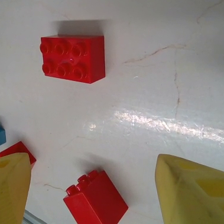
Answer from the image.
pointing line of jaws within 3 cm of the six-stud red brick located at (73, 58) yes
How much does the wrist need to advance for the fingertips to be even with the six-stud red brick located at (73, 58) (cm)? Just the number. 8.8
